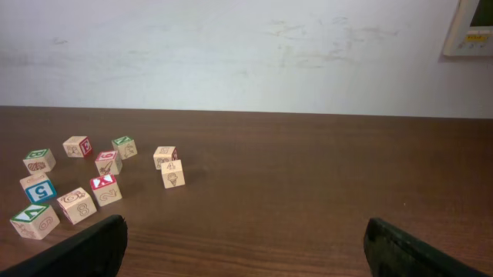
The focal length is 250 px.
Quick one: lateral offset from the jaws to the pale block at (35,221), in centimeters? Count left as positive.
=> 24.9
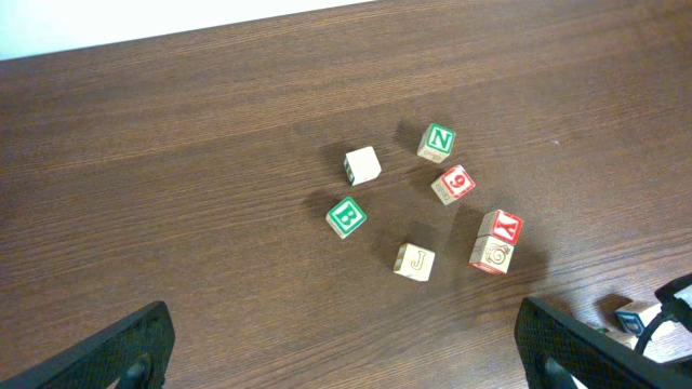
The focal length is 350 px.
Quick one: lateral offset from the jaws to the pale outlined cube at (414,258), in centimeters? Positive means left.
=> -6.8
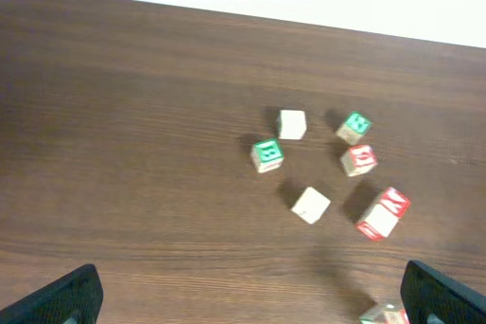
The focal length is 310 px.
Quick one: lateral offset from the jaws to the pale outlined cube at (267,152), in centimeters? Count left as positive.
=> -1.5
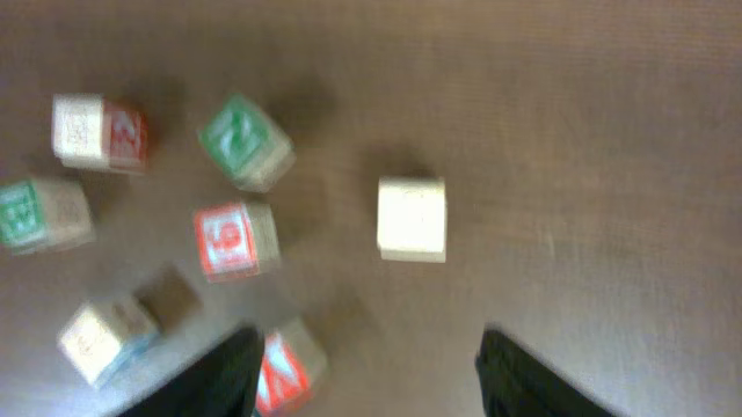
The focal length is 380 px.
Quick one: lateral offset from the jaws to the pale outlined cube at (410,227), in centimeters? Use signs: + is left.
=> -2.0
